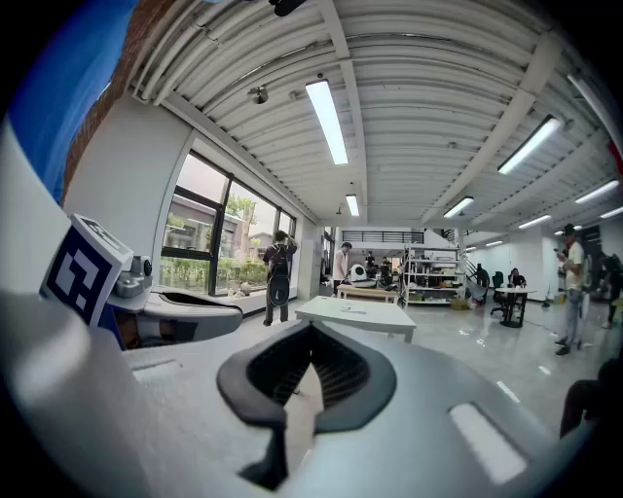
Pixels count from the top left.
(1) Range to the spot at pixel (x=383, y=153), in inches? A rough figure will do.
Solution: Approximately 77 inches.
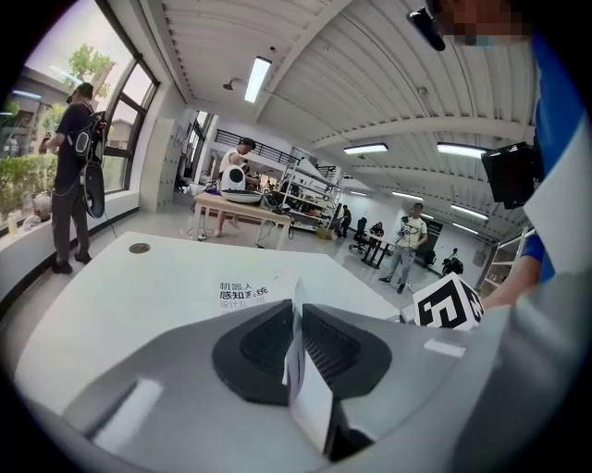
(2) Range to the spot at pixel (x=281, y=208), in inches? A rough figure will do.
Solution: Approximately 61 inches.
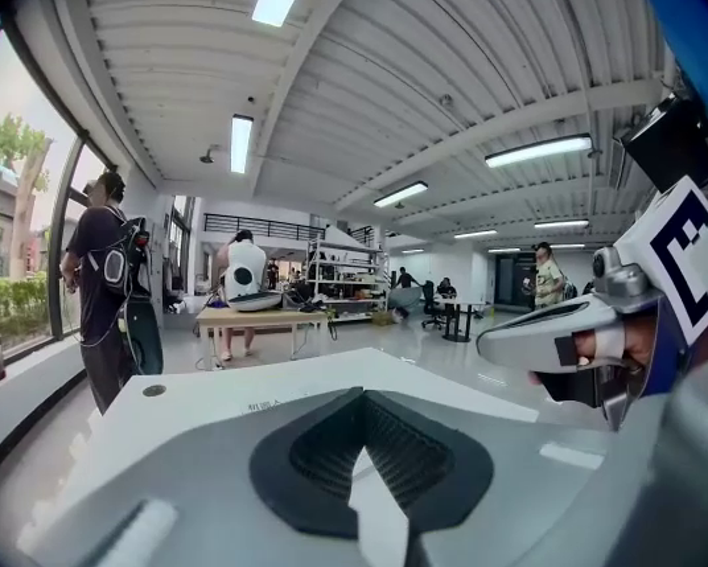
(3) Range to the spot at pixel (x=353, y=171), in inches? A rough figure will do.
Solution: Approximately 127 inches.
